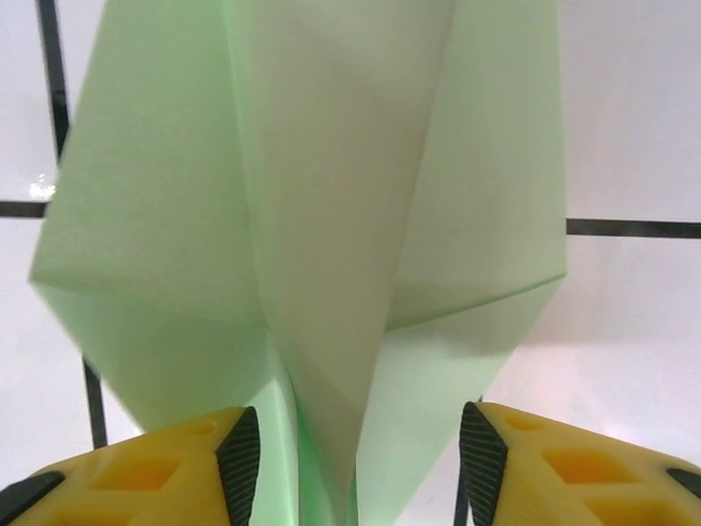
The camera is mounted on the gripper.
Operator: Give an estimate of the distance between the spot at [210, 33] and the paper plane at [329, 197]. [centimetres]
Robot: 4.4 cm.
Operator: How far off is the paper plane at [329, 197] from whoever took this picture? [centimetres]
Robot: 10.4 cm.
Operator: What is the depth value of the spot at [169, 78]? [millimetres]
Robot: 94 mm.
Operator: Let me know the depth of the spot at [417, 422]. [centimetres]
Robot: 11.8 cm.
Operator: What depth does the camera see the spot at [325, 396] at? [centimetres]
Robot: 11.3 cm.
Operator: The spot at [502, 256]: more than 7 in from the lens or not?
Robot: No.
